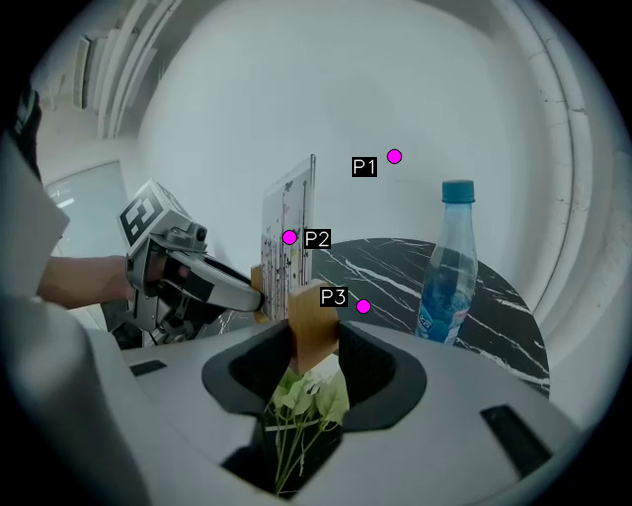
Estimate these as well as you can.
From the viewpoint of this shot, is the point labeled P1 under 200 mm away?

nope

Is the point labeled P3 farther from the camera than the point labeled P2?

yep

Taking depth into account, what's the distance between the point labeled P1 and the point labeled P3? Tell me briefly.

I get 494 mm.

